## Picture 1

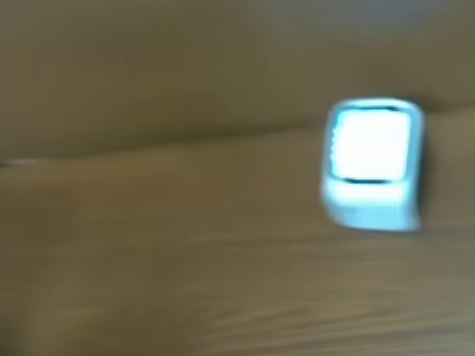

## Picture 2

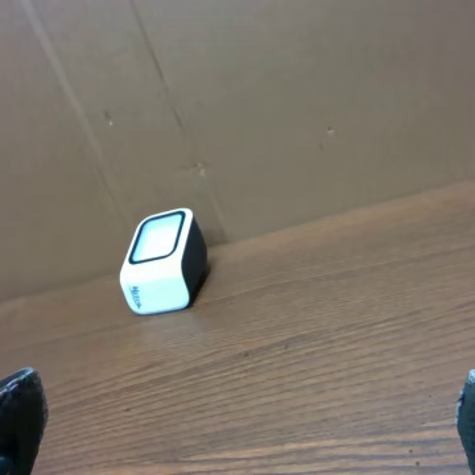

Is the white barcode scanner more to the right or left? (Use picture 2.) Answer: left
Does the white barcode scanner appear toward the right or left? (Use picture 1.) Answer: right
